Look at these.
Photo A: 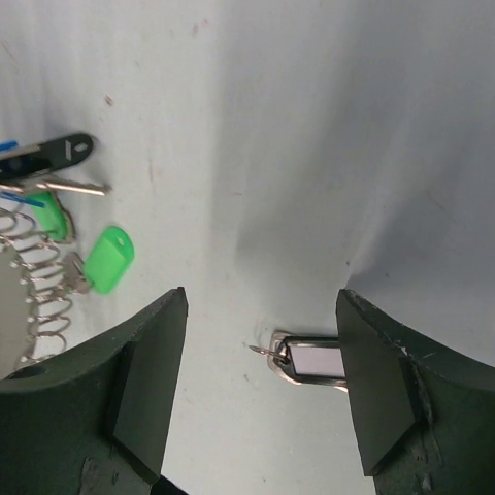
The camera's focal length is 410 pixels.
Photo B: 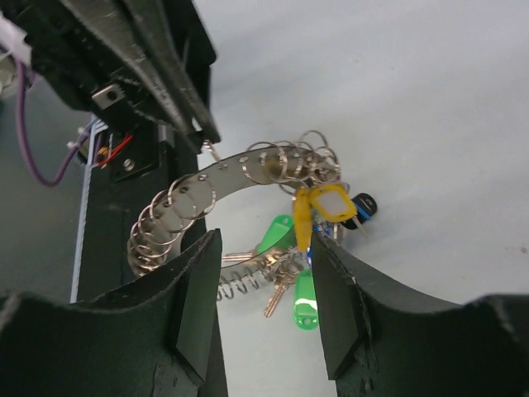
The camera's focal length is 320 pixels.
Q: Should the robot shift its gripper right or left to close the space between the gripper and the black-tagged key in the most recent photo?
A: right
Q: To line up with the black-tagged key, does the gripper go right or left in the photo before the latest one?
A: left
